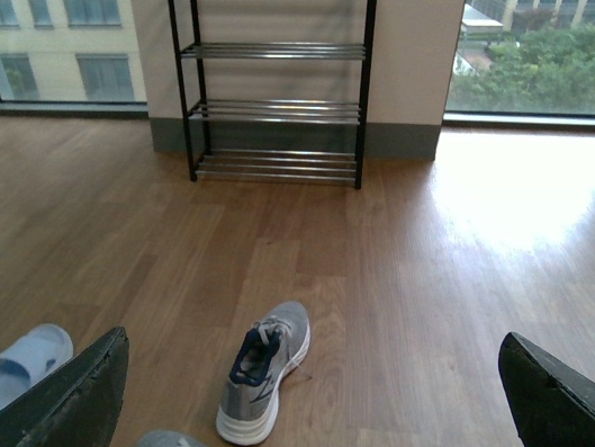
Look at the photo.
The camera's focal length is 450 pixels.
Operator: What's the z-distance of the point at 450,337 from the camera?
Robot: Roughly 80.8 cm from the viewpoint.
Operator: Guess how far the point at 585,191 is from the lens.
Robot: Somewhere near 133.9 cm.
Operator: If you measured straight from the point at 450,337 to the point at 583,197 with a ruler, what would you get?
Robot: Around 78.9 cm.
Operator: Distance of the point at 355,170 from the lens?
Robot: 140.4 cm from the camera.
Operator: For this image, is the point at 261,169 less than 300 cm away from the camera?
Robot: yes
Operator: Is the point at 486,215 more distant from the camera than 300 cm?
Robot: no
